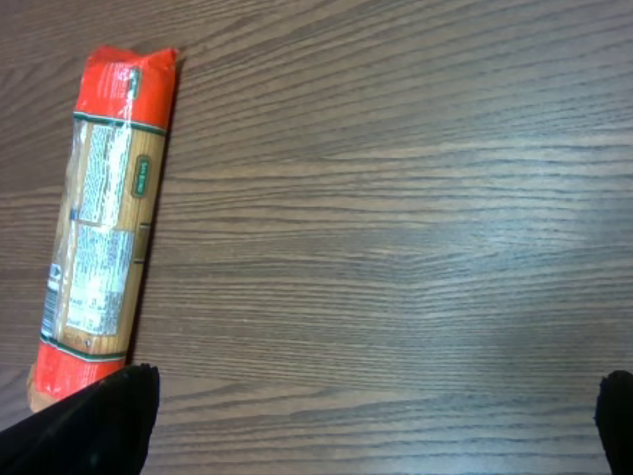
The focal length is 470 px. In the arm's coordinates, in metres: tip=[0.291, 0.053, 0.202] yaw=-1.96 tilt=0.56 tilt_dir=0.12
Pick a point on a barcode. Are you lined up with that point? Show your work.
Barcode: at (52, 297)
Where the gripper would land: (476, 295)
Error right in the picture ≈ -0.333 m
Error up in the picture ≈ -0.013 m
Picture right, in the arm's axes = (cos(yaw), sin(yaw)) = (cos(-1.96), sin(-1.96)) = (-0.379, -0.925)
Picture up, in the arm's axes = (-sin(yaw), cos(yaw)) = (0.925, -0.379)
Move = error right * picture right + error up * picture up = -0.333 * (-0.379, -0.925) + (-0.013) * (0.925, -0.379) = (0.114, 0.313) m
Goal = tip + move = (0.291, 0.053) + (0.114, 0.313) = (0.405, 0.366) m
Length of the move = sqrt(0.114^2 + 0.313^2) = 0.333 m
Lined up (within 0.02 m)? 0.333 >= 0.02, so no
